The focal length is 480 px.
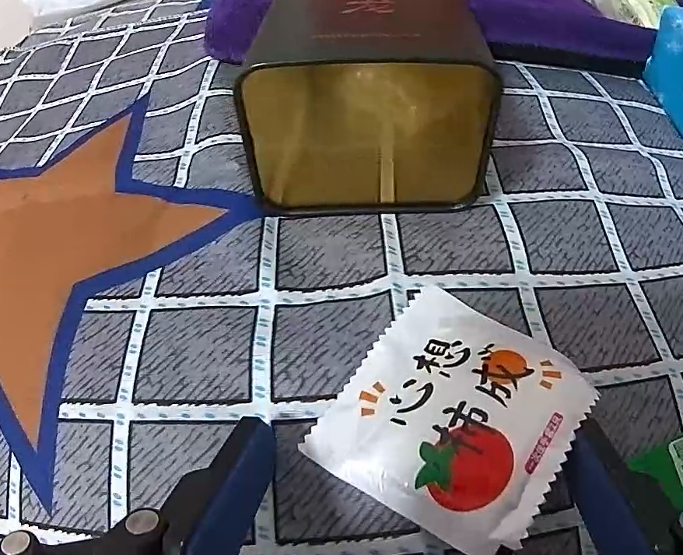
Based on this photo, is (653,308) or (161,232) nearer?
(653,308)

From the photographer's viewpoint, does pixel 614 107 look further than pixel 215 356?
Yes

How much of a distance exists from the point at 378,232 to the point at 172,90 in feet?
0.494

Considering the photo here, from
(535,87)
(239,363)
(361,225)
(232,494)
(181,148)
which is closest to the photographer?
(232,494)

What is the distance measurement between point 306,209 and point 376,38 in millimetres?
67

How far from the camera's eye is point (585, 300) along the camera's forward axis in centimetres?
14.5

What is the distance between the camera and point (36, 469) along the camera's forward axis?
11.9 centimetres

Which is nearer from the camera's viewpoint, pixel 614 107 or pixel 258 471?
pixel 258 471

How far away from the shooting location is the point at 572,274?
0.497 feet

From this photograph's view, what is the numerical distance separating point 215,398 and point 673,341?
0.148 m

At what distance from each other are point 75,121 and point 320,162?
170 millimetres

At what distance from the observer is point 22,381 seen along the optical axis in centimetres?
13.7

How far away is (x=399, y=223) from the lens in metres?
0.168

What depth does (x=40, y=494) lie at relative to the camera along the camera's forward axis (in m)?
0.114

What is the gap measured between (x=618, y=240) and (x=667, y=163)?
68 mm

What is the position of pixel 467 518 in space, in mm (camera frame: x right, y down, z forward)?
(30, 59, 104)

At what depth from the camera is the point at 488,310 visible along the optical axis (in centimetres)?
14.4

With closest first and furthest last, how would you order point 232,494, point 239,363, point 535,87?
point 232,494, point 239,363, point 535,87

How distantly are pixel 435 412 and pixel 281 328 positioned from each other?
0.173 feet

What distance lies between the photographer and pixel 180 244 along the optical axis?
0.552 ft

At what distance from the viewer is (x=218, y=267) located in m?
0.161

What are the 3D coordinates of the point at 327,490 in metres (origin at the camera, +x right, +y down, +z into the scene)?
(-0.005, 0.054, 0.114)

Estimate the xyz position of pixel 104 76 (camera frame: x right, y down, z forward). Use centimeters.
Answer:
(-15.3, -12.5, 25.5)
